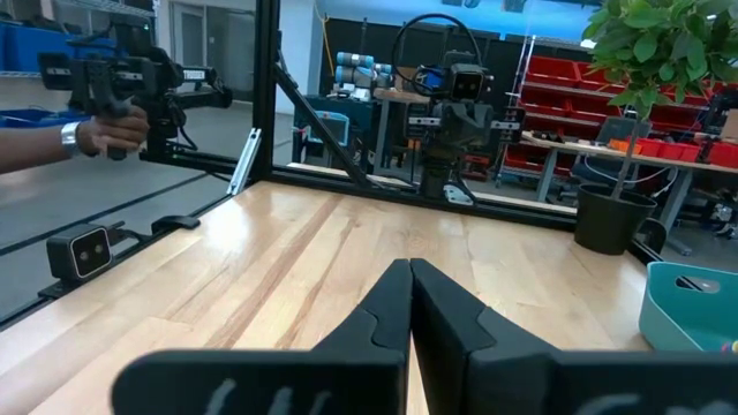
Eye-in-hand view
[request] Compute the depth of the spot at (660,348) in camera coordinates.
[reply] 378 mm
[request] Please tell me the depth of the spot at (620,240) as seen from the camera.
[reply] 623 mm
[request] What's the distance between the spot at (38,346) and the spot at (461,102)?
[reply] 570 mm
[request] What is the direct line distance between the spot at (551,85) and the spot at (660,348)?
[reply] 4206 mm
